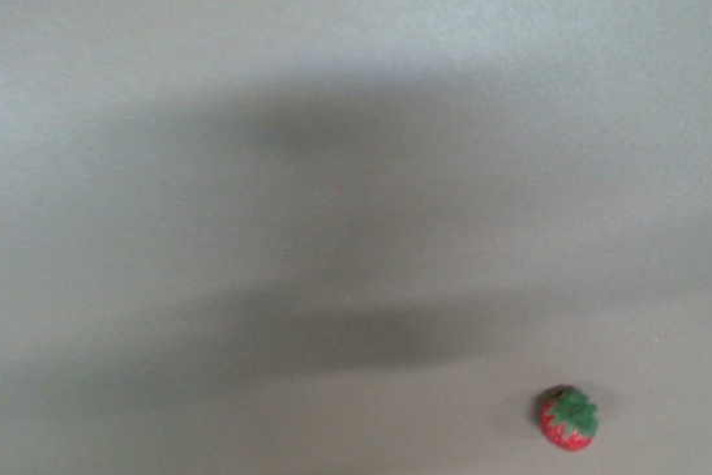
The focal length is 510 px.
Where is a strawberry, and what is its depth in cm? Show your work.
Pixel: (569, 422)
Edge pixels: (556, 445), (582, 395)
Size in pixels = sqrt((582 - 556)^2 + (445 - 395)^2) = 56 px
True size ≈ 3.2 cm
Distance from the camera = focal length * true size / size in pixels = 510 * 3.2 / 56 = 29.1 cm
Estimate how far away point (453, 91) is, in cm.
22.5
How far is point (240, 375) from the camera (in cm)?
29.6
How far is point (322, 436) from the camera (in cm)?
31.6
